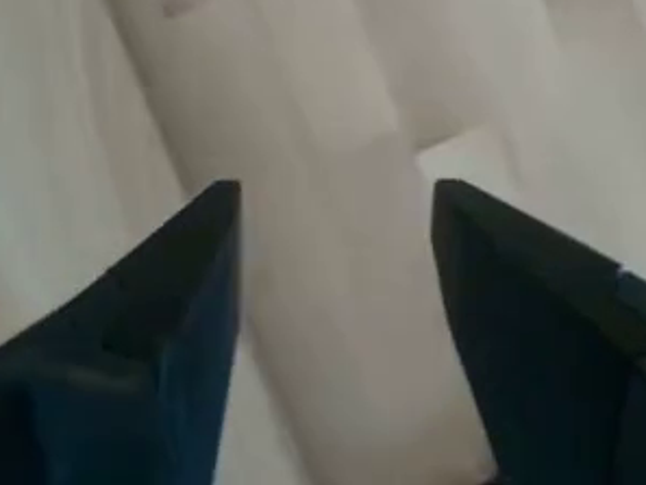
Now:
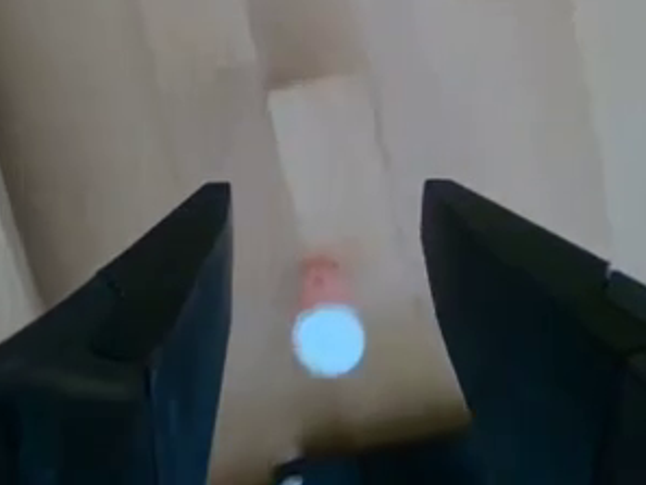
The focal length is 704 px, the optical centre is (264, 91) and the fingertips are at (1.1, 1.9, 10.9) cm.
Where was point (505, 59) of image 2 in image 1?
[609, 99]
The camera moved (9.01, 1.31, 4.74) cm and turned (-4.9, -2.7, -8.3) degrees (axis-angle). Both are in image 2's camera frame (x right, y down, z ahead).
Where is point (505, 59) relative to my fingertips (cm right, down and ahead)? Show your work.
Same point in image 1: (609, 99)
Lens distortion: small
With the camera's turn undone = (609, 99) rotated by (4.9, 2.7, 8.3) degrees = (650, 92)
Parallax in x = 650 - 505 = 145 px
Pixels from centre = 650 - 264 = 386 px
Depth = (focal length * move right - pixels from centre * move ahead) / parallax = (704 * 9.01 - 386 * 4.74) / 145 = (6343.04 - 1829.64) / 145 = 4513.4 / 145 = 31.1 cm
Right of the camera = (x - centre x) * depth / focal length = (505 - 264) * 31.1 / 704 = 10.6 cm
Down from the camera = (y - centre y) * depth / focal length = (59 - 91) * 31.1 / 704 = -1.4 cm
From the fingertips = (right, down, depth) - fingertips = (10.6, -1.4, 31.1) - (1.1, 1.9, 10.9) = (9.5, -3.3, 20.2) cm
Between the fingers? no
